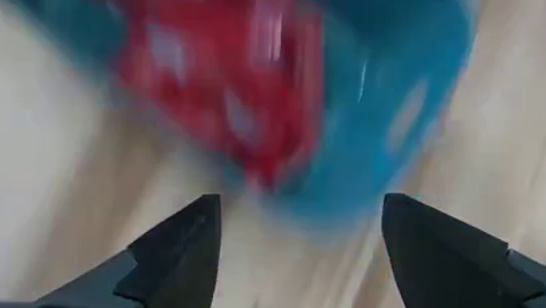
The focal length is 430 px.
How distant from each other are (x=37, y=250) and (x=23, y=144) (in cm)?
5.2

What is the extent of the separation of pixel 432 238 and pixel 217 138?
15.4cm

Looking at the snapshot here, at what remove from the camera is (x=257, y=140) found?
229mm

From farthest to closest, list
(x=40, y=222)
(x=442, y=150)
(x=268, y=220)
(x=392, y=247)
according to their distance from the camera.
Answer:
1. (x=442, y=150)
2. (x=268, y=220)
3. (x=40, y=222)
4. (x=392, y=247)

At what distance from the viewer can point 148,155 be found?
22.7cm

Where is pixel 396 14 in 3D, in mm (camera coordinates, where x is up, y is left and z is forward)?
(74, -65, 227)

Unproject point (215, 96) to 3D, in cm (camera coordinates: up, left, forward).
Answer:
(3.0, 3.0, 22.2)

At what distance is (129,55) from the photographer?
0.214m

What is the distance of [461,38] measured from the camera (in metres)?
0.200

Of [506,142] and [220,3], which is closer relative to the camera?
[220,3]

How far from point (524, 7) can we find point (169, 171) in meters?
0.278

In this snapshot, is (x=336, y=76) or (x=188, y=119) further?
(x=336, y=76)

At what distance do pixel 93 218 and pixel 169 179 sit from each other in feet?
0.137

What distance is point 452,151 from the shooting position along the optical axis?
0.279 m

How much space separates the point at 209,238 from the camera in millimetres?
88

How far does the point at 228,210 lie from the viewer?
0.774ft

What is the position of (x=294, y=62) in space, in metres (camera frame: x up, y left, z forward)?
(0.051, -0.012, 0.239)

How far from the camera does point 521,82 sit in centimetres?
30.2

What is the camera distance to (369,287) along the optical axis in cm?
25.3

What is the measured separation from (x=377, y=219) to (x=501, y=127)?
114 mm

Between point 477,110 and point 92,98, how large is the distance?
241 millimetres

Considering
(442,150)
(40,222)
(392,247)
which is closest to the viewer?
(392,247)

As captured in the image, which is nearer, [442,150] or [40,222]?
[40,222]
